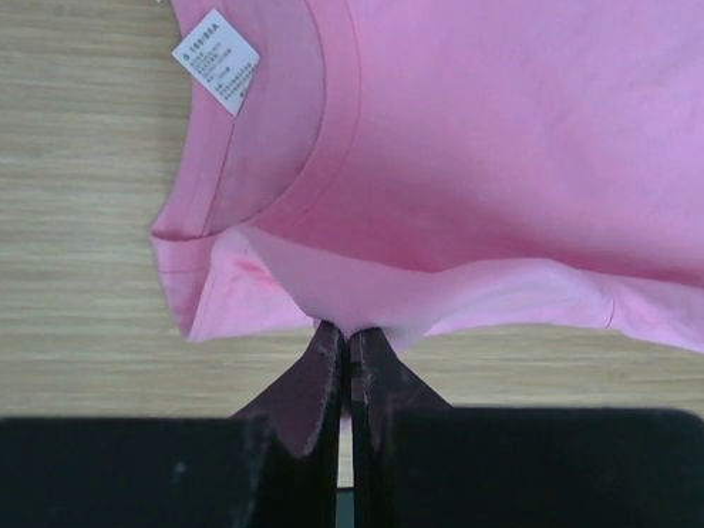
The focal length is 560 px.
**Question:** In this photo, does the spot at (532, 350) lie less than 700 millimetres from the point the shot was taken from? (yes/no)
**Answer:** yes

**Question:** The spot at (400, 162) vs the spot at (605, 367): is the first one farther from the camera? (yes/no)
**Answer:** no

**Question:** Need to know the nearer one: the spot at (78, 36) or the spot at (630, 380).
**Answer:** spot at (78, 36)

